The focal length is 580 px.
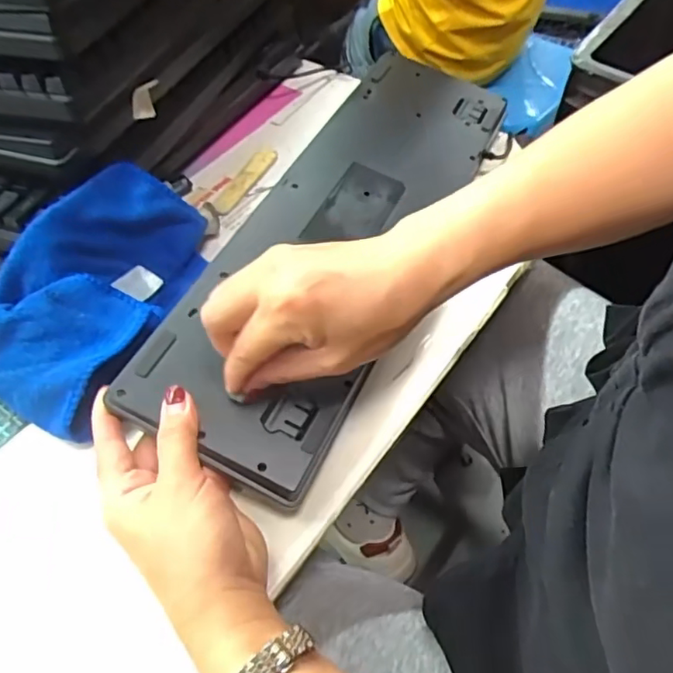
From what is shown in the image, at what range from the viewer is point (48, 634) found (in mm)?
330

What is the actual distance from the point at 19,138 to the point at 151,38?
0.455 ft

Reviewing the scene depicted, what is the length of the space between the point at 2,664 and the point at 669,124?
462 mm

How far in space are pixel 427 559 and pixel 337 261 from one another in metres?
0.820

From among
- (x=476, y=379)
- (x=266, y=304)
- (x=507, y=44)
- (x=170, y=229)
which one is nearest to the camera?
(x=266, y=304)

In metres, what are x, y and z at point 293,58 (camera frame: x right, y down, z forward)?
(-0.048, -0.312, 0.655)

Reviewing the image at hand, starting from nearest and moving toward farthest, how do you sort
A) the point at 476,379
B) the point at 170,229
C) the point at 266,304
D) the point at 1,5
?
the point at 266,304
the point at 1,5
the point at 170,229
the point at 476,379

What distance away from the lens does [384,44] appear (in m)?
1.020

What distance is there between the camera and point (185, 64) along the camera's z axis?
1.682 ft

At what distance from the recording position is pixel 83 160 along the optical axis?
1.449 feet

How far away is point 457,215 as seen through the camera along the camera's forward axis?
1.049 ft

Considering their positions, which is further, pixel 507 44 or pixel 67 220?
pixel 507 44

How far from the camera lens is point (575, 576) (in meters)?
0.242

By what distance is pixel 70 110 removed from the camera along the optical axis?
1.303 ft

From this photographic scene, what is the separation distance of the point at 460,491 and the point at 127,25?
2.948 ft

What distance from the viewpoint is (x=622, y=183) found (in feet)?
1.029

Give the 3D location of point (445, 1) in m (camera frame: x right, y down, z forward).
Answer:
(0.166, -0.512, 0.890)

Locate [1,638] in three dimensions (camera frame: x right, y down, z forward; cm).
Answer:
(-19.2, 17.3, 33.4)

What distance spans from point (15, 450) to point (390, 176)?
0.346 m

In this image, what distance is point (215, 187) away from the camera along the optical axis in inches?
21.64

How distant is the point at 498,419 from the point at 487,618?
0.213m

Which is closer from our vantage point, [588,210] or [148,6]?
[588,210]

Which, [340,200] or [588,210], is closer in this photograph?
[588,210]
